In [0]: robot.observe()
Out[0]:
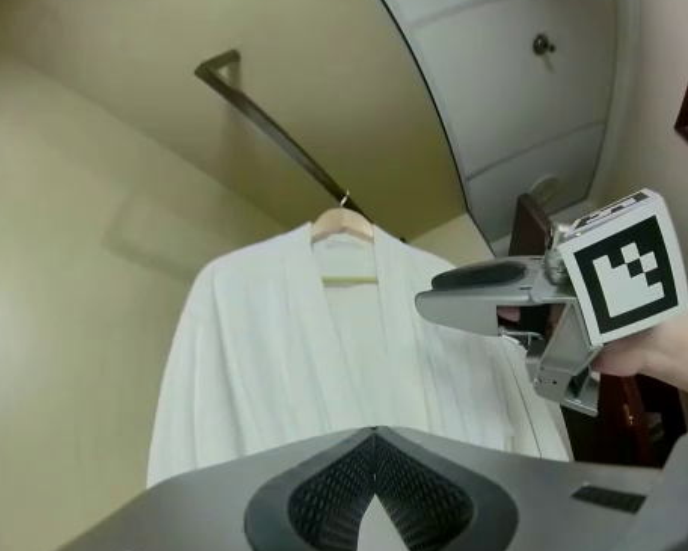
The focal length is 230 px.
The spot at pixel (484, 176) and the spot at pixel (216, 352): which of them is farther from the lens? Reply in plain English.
The spot at pixel (484, 176), it's more distant.
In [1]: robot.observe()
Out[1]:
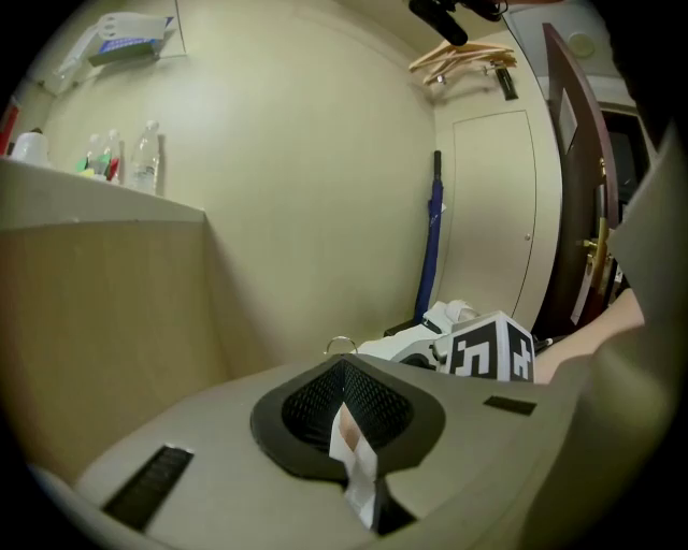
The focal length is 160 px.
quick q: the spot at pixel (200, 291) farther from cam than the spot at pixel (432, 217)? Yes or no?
no
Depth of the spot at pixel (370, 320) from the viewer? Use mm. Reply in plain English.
The camera is 669 mm from the spot at pixel (370, 320).
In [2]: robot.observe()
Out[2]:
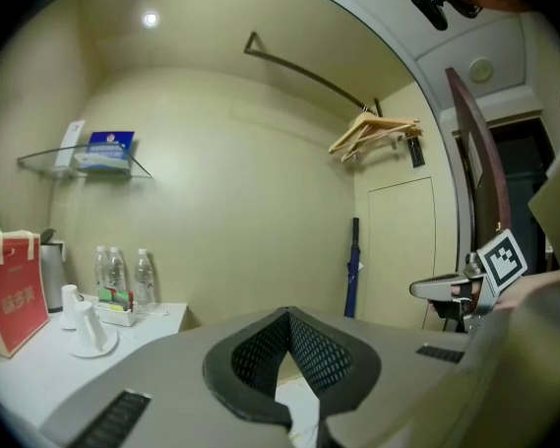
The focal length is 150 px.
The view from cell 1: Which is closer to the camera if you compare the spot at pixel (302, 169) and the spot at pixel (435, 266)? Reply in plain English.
The spot at pixel (302, 169) is nearer.
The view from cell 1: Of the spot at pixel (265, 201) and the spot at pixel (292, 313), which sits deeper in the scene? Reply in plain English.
The spot at pixel (292, 313) is farther.
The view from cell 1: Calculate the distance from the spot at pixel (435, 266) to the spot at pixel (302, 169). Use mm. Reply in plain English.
It comes to 662 mm.
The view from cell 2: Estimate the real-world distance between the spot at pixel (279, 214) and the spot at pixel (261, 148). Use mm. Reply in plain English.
Roughly 324 mm.
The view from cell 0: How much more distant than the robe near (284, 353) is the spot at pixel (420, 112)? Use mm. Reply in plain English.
The gap is 269 mm.
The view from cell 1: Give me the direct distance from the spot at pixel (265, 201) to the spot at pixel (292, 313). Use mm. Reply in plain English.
Looks like 331 mm.
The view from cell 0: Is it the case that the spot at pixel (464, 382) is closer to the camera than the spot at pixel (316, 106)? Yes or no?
yes
